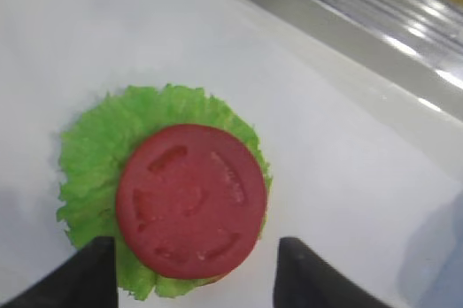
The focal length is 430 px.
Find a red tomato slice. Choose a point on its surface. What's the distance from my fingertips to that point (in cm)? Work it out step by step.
Where the fingertips would meet: pixel (196, 268), depth ≈ 12.2 cm
Red tomato slice: pixel (192, 189), depth ≈ 22.4 cm
Ahead = object depth - fingertip depth = 22.4 - 12.2 = 10.2 cm
Right of the fingertips ≈ -0.3 cm
Down from the fingertips ≈ -2.0 cm
Straight-line distance = sqrt(ahead^2 + right^2 + down^2) = sqrt(10.2^2 + (-0.3)^2 + (-2.0)^2) = 10.4 cm
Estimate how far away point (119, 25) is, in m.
0.252
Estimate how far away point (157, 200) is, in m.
0.226
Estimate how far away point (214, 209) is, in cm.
22.5
